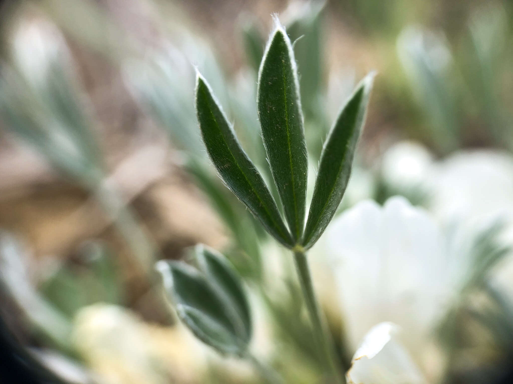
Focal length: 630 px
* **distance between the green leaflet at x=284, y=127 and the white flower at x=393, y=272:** 2.1 centimetres
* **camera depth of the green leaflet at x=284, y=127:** 3.8 centimetres
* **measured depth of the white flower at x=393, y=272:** 5.4 centimetres
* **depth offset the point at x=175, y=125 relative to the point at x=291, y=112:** 2.7 centimetres
